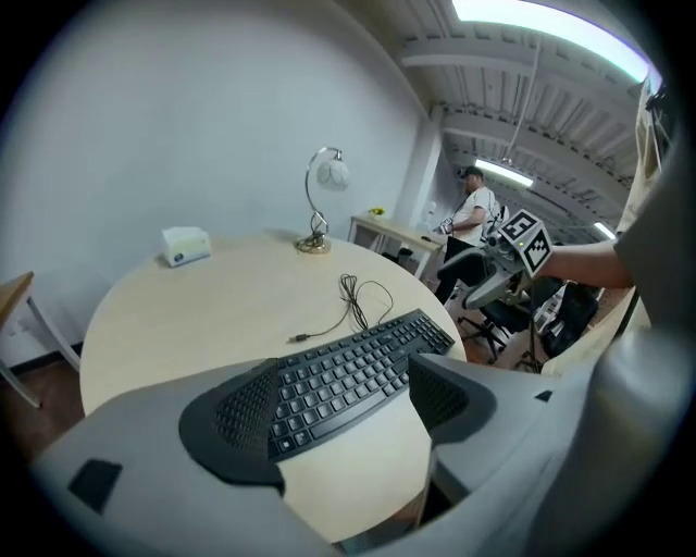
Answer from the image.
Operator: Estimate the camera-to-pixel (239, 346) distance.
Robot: From where the picture was taken, pixel (239, 346) is about 23.1 cm away.
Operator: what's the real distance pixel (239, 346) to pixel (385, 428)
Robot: Measured point to point, pixel (239, 346) and pixel (385, 428) are 25.2 cm apart.
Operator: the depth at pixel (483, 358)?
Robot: The camera sees pixel (483, 358) at a depth of 143.0 cm.
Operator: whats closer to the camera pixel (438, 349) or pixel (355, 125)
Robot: Of pixel (438, 349) and pixel (355, 125), the shallower in depth is pixel (438, 349).
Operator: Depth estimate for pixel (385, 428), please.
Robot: The camera is separated from pixel (385, 428) by 17.1 cm.
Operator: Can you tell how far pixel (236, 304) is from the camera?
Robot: Measured from the camera, pixel (236, 304) is 31.0 cm away.
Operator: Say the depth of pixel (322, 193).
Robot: From the lens, pixel (322, 193) is about 142.9 cm away.
